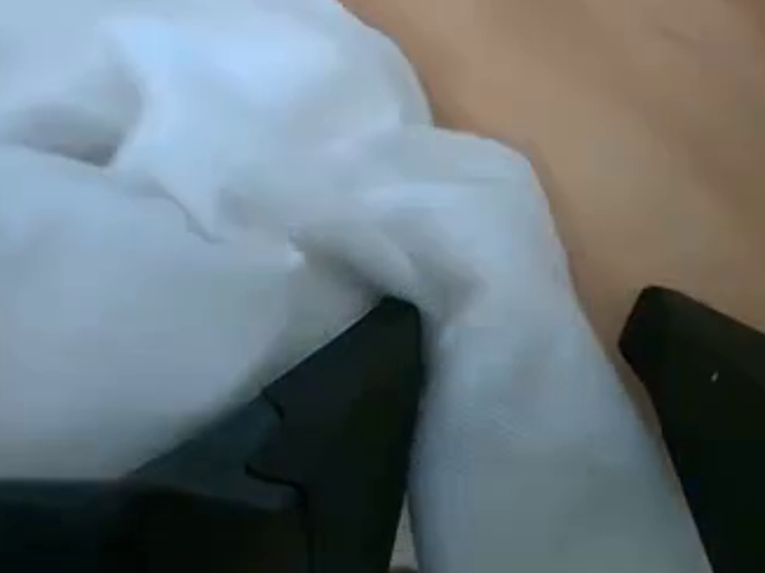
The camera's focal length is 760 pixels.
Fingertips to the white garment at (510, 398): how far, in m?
0.013 m
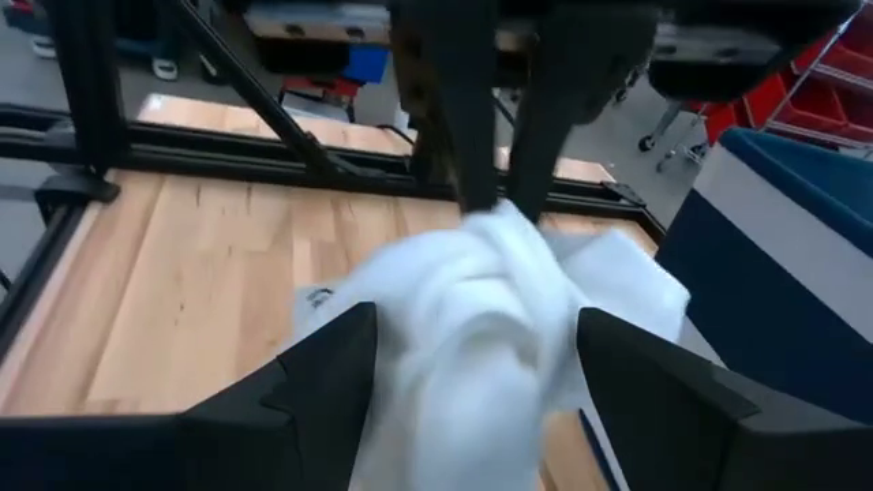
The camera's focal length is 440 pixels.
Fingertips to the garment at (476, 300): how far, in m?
0.014 m
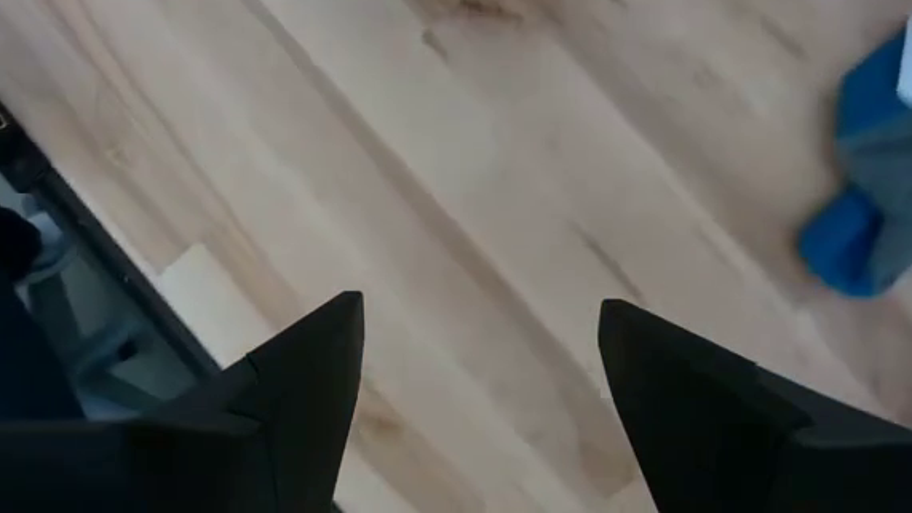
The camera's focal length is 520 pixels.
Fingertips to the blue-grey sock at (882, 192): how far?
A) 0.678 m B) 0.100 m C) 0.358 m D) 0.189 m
D
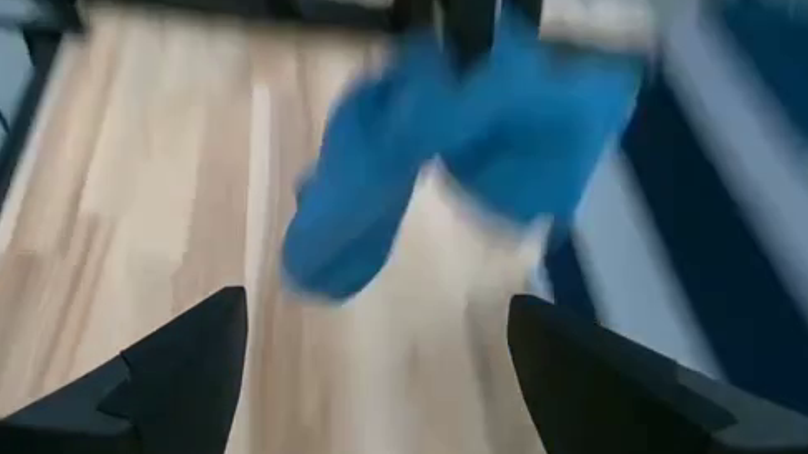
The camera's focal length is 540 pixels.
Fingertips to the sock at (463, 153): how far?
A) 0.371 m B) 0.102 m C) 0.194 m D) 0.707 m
B
